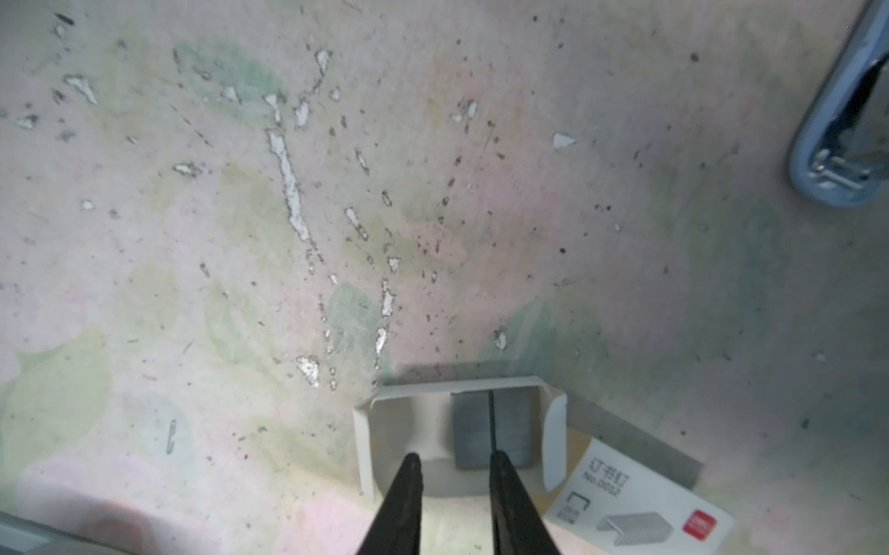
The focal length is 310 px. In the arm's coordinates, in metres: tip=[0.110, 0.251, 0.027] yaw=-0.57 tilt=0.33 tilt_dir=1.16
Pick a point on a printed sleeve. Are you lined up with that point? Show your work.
Printed sleeve: pixel (640, 509)
Where the gripper would land: (450, 441)
Gap right in the image ≈ 0.060 m
Gap up in the image ≈ -0.016 m
Image right, in the arm's axes = (cos(yaw), sin(yaw)) = (cos(-0.57), sin(-0.57)) = (0.842, -0.540)
Image up, in the arm's axes = (-sin(yaw), cos(yaw)) = (0.540, 0.842)
Move = gap right · image right + gap up · image up = 0.060 · (0.842, -0.540) + (-0.016) · (0.540, 0.842) = (0.042, -0.046) m
New position = tip + move = (0.110, 0.251) + (0.042, -0.046) = (0.152, 0.205) m
Distance to move = √(0.042² + (-0.046)²) = 0.062 m
Lined up (within 0.02 m)? 0.062 ≥ 0.02, so no
